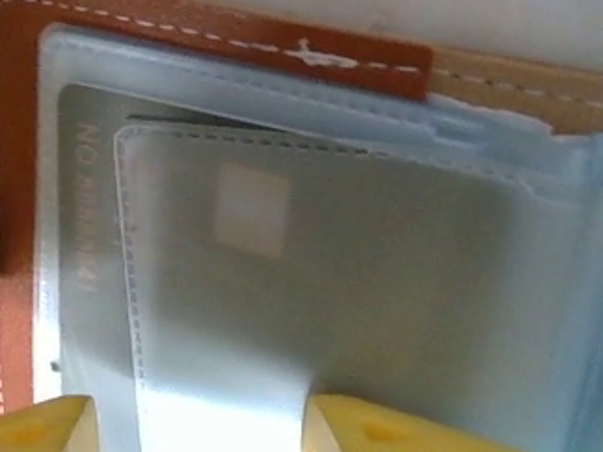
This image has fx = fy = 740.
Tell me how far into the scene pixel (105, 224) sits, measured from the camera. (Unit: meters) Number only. 0.097
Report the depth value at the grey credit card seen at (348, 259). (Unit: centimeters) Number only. 9.0
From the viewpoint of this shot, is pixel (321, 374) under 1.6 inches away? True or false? False.
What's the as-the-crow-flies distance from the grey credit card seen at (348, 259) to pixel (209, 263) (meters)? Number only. 0.018
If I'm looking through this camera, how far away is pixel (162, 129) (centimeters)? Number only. 8.9
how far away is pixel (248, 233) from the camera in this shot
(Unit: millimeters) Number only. 92
